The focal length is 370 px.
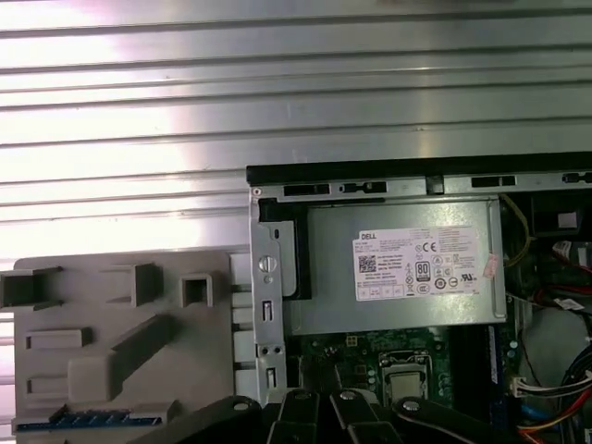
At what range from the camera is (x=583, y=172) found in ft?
0.717

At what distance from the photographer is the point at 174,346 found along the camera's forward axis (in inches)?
14.47

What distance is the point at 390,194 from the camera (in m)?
0.216

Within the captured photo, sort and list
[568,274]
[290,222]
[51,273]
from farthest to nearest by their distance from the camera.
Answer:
[51,273] → [568,274] → [290,222]

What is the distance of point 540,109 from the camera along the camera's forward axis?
1.275 ft

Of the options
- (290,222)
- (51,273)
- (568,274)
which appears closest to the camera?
(290,222)

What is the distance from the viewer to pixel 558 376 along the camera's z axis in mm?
374

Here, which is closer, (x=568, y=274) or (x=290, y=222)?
(x=290, y=222)

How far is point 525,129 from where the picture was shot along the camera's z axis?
38.8cm

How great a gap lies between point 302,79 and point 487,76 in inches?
7.81

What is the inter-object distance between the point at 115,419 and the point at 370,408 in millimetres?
335

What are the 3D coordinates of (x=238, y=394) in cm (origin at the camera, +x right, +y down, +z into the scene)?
(-5.8, 17.1, 37.3)

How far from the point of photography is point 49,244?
0.373 meters

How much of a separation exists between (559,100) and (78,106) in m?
0.511

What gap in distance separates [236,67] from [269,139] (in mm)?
84

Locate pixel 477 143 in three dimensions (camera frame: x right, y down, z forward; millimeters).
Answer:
(195, -89, 387)

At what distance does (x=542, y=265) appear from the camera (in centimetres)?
34.5

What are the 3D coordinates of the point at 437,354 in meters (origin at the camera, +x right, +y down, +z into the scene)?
(0.142, 0.128, 0.364)

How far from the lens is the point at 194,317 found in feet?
1.211

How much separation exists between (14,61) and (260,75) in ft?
0.848

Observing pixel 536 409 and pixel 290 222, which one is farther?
pixel 536 409

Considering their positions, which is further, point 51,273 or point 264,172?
point 51,273

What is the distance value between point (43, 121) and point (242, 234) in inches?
9.43
